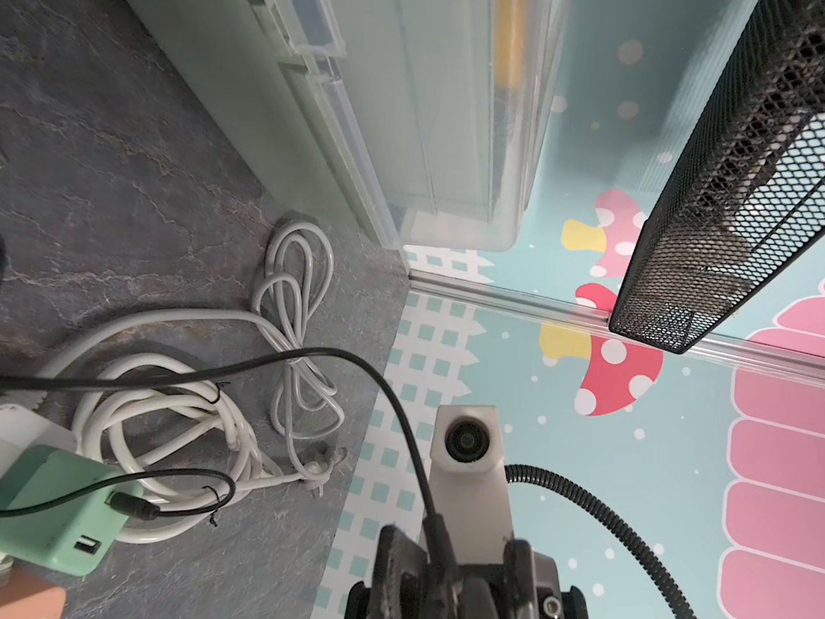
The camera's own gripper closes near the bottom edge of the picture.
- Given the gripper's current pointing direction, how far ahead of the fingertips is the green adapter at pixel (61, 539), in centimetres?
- Ignoring sideways offset, the green adapter at pixel (61, 539) is ahead of the fingertips along the approach axis by 6.4 centimetres.
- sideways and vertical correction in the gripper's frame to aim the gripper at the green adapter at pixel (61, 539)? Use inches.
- The sideways and vertical offset from the gripper's axis to the green adapter at pixel (61, 539) is 6.2 inches to the left and 1.9 inches down.
